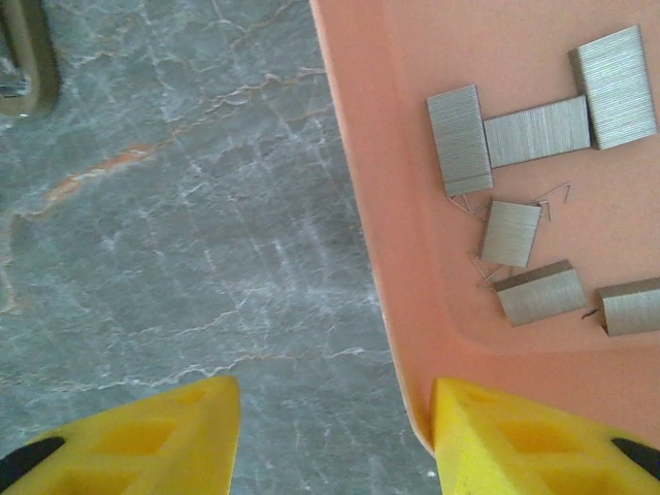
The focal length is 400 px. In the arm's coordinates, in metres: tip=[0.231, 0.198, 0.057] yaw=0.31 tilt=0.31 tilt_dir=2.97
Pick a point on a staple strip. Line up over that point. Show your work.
Staple strip: at (455, 110)
Spot straight below the gripper: (371, 313)
Gap right in the picture ≈ 0.021 m
Gap up in the picture ≈ 0.064 m
Picture right, in the arm's axes = (cos(yaw), sin(yaw)) = (cos(0.31), sin(0.31)) = (0.952, 0.305)
Picture up, in the arm's axes = (-sin(yaw), cos(yaw)) = (-0.305, 0.952)
Move = gap right × picture right + gap up × picture up = 0.021 × (0.952, 0.305) + 0.064 × (-0.305, 0.952) = (0.000, 0.067) m
Target = tip + move = (0.231, 0.198) + (0.000, 0.067) = (0.231, 0.265) m
Distance to move = √(0.000² + 0.067²) = 0.067 m
Lined up to begin with (within 0.02 m)? 0.067 ≥ 0.02, so no
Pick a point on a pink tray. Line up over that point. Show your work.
Pink tray: at (395, 52)
Spot straight below the gripper: (371, 313)
Gap right in the picture ≈ 0.005 m
Gap up in the picture ≈ 0.078 m
Picture right, in the arm's axes = (cos(yaw), sin(yaw)) = (cos(0.31), sin(0.31)) = (0.952, 0.305)
Picture up, in the arm's axes = (-sin(yaw), cos(yaw)) = (-0.305, 0.952)
Move = gap right × picture right + gap up × picture up = 0.005 × (0.952, 0.305) + 0.078 × (-0.305, 0.952) = (-0.019, 0.076) m
Target = tip + move = (0.231, 0.198) + (-0.019, 0.076) = (0.212, 0.274) m
Distance to move = √((-0.019)² + 0.076²) = 0.078 m
Lined up to begin with (within 0.02 m)? 0.078 ≥ 0.02, so no
